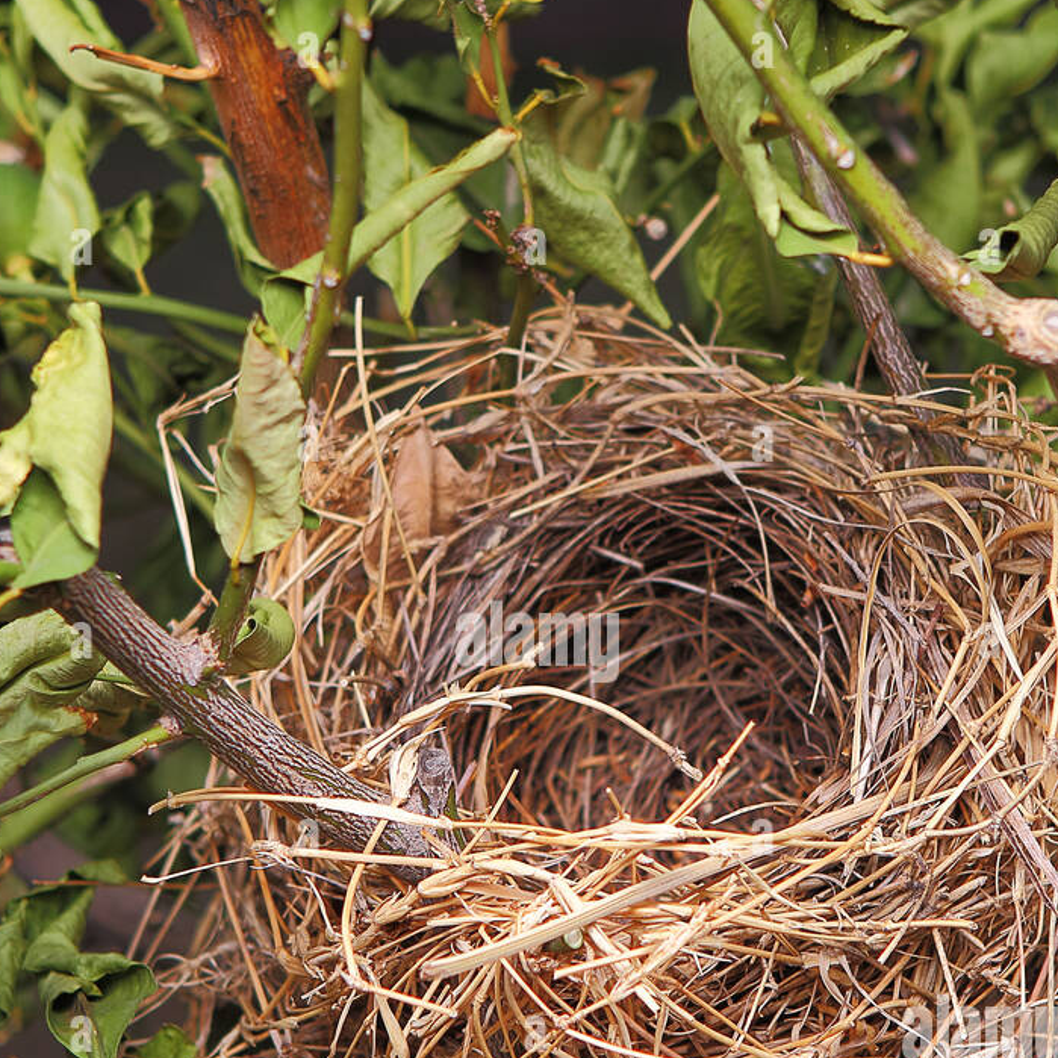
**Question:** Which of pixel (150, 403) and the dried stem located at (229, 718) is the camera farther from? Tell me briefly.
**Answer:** That's pixel (150, 403).

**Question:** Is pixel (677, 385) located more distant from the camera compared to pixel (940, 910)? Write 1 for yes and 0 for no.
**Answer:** 1

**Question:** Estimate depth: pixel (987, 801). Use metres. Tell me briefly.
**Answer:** Close to 0.227 m.

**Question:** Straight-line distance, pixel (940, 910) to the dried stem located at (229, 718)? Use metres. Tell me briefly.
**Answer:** ~0.089 m

